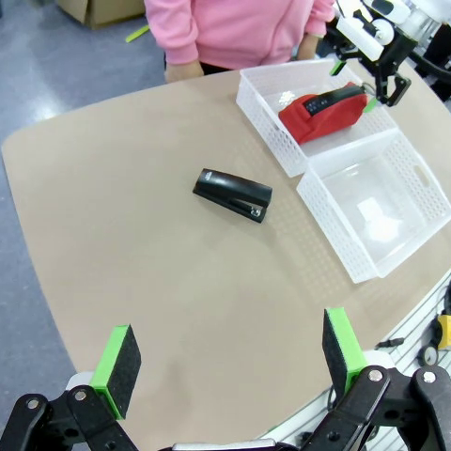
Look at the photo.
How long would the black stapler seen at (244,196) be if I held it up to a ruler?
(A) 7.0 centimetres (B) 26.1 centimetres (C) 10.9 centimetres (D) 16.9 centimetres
C
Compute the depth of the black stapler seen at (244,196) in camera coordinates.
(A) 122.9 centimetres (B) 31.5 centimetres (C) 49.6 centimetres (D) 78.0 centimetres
C
